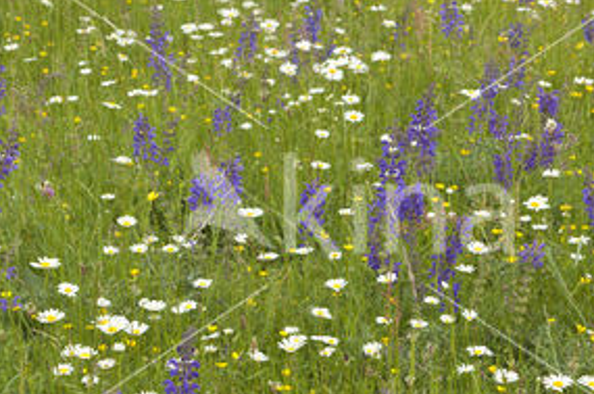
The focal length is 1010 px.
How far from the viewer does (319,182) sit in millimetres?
4529

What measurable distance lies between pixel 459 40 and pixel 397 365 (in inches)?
111

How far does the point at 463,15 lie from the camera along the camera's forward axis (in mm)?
6142

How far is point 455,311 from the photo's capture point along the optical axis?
3680 millimetres

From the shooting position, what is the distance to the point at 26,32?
5.87m

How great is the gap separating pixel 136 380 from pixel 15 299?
2.21ft

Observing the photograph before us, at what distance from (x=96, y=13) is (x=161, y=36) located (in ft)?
2.17

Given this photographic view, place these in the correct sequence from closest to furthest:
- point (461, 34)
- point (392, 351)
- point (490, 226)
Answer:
point (392, 351) → point (490, 226) → point (461, 34)

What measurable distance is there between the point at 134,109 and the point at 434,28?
1887 millimetres

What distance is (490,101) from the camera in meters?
4.90

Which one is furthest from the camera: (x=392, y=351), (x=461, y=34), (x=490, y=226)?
(x=461, y=34)

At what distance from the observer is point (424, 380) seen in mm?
3348

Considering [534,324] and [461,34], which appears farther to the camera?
[461,34]

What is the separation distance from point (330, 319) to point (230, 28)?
106 inches

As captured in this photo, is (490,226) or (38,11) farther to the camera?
(38,11)

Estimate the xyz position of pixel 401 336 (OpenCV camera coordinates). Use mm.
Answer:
(373, 499, 3581)

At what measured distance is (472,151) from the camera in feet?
15.3

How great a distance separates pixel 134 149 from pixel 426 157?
4.25 ft

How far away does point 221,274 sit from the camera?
152 inches

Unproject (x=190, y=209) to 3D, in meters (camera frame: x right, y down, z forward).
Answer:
(-0.45, 0.05, 4.36)

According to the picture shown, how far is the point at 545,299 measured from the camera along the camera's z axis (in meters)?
3.81

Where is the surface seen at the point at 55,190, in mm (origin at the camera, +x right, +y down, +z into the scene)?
(-1044, -27, 4423)

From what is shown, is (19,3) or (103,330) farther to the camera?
(19,3)
